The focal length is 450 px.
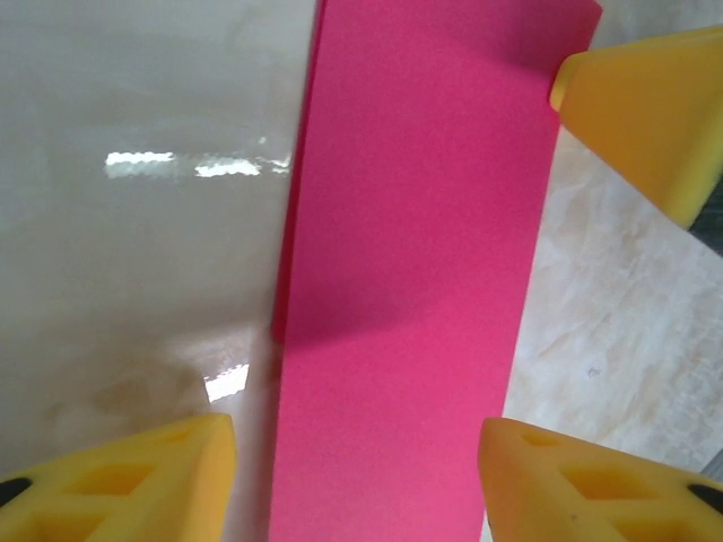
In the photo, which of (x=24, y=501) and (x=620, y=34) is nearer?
(x=24, y=501)

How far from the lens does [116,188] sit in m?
0.076

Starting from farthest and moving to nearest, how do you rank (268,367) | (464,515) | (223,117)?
(464,515) > (268,367) > (223,117)

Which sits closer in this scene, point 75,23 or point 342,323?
point 75,23

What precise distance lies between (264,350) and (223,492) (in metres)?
0.031

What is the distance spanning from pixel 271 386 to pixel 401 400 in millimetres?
45

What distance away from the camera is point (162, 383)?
9.1 cm

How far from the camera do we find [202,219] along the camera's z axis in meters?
0.086

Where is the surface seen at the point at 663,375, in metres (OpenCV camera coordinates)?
(0.205, 0.067, 0.291)

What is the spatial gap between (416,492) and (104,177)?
0.448 ft

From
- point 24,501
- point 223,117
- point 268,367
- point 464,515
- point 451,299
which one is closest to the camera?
point 24,501

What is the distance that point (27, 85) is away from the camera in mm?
65

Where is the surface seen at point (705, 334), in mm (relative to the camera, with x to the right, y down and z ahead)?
(259, 44, 324)

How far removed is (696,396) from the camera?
359mm

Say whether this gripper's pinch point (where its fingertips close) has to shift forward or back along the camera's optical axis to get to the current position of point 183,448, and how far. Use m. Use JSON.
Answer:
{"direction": "back", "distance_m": 0.020}

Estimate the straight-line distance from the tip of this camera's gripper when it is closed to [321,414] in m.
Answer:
0.025

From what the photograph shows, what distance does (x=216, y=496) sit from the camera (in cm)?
8.3

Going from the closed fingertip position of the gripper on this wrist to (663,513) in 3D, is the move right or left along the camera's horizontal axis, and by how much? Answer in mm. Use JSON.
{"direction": "right", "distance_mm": 39}

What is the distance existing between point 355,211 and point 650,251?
0.186 meters

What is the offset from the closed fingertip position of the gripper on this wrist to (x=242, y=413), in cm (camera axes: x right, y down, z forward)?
(-2.7, -0.1, 1.1)

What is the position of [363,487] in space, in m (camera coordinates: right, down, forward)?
(0.003, 0.065, 0.136)

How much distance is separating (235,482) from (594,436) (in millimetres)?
217

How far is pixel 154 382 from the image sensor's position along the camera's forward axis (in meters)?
0.090

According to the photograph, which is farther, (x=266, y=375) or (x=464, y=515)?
(x=464, y=515)

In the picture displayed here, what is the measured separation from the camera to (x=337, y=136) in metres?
0.098

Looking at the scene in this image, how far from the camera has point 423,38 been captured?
0.104m

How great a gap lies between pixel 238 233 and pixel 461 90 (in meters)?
0.069
